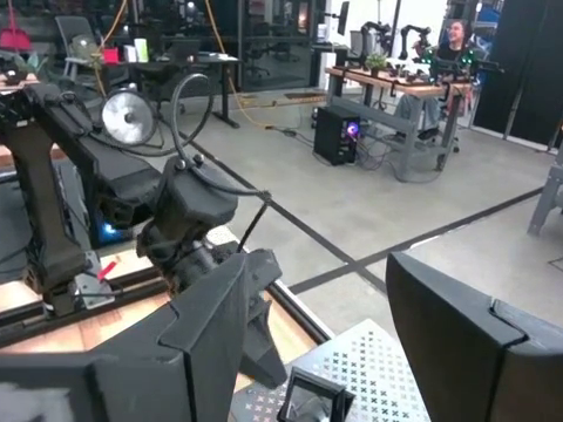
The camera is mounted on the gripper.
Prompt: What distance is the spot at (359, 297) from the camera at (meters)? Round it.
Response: Seen from the camera, the spot at (359, 297) lies at a depth of 2.09 meters.

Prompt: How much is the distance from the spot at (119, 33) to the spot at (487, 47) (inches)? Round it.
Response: The Euclidean distance from the spot at (119, 33) to the spot at (487, 47) measures 165 inches.

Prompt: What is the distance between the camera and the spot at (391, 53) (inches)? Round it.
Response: The spot at (391, 53) appears at a camera distance of 141 inches.

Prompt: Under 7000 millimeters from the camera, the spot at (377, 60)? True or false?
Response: True

